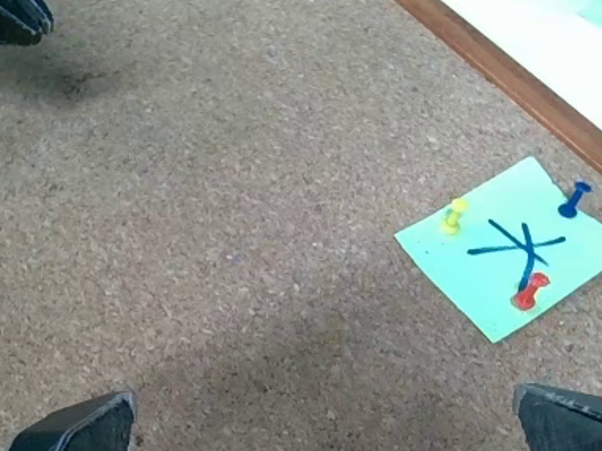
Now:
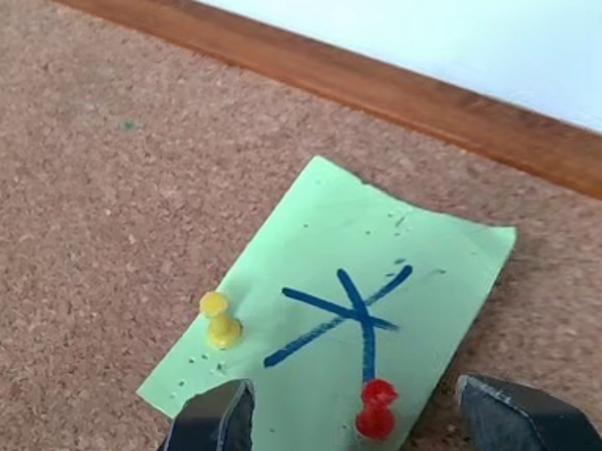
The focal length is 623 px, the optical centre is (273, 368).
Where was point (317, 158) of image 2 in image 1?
[531, 158]
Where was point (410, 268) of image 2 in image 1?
[564, 238]
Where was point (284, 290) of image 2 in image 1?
[489, 220]
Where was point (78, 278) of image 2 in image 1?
[365, 164]
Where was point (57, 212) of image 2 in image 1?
[359, 121]
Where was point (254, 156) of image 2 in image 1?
[489, 140]
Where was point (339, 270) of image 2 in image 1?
[523, 223]
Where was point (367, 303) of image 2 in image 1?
[534, 246]
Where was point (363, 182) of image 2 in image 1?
[552, 182]
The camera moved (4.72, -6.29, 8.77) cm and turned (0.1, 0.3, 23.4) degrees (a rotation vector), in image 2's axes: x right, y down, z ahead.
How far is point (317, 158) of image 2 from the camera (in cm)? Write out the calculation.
In image 1: (531, 158)
Lens distortion: small
Without the rotation = (531, 158) rotated by (-0.1, -0.3, -23.4) degrees = (423, 75)
Shift in x = 423 − 317 = 106 px
Pixels from centre = 423 − 273 = 150 px
Depth = (focal length × move right − pixels from centre × move ahead) ÷ shift = (623 × 4.72 − 150 × 8.77) ÷ 106 = (2940.56 − 1315.5) ÷ 106 = 1625.06 ÷ 106 = 15.3 cm
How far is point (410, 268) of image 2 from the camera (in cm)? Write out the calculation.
In image 1: (564, 238)
Lens distortion: small
Without the rotation = (564, 238) rotated by (-0.1, -0.3, -23.4) degrees = (485, 135)
Shift in y = 135 − 268 = -133 px
Pixels from centre = 135 − 368 = -233 px
Depth = (focal length × move down − pixels from centre × move ahead) ÷ shift = (623 × (-6.29) − (-233) × 8.77) ÷ (-133) = (-3918.67 − (-2043.41)) ÷ (-133) = -1875.26 ÷ (-133) = 14.1 cm
